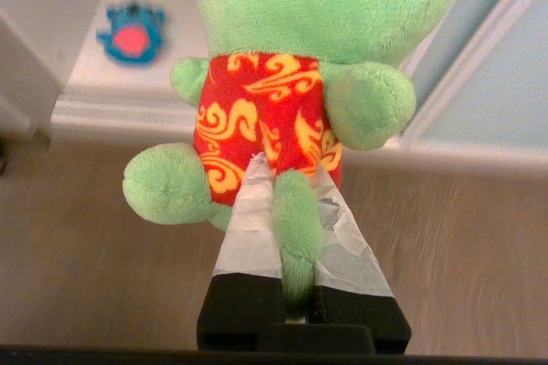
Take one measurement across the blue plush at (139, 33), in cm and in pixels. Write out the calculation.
Physical size ≈ 12.4 cm
Edge pixels: (109, 29), (162, 36)
Size in the image = sqrt((162 - 109)^2 + (36 - 29)^2) = 53 px
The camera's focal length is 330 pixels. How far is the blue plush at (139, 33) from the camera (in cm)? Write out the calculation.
Distance from the camera = focal length * physical size / size in the image = 330 * 12.4 / 53 = 77.2 cm
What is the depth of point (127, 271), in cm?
71.5
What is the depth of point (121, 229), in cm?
74.9
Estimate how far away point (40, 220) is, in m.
0.76
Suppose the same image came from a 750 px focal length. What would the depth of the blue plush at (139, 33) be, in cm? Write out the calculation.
Distance from the camera = focal length * physical size / size in the image = 750 * 12.4 / 53 = 175.5 cm
